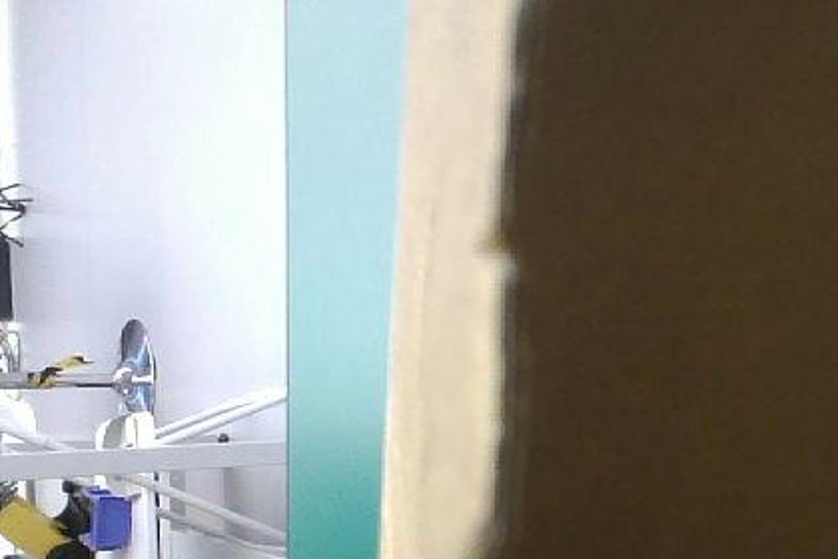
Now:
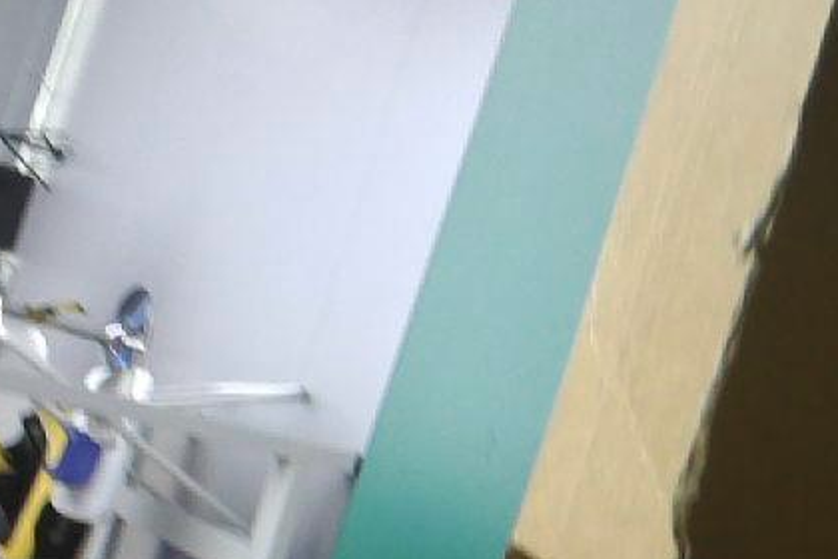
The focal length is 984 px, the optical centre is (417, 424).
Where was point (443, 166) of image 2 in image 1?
hidden
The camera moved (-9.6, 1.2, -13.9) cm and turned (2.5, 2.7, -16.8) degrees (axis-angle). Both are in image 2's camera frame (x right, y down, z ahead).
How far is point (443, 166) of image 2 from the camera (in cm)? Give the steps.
In image 1: hidden, so can't triangulate
Estimated depth ≈ 277.8 cm
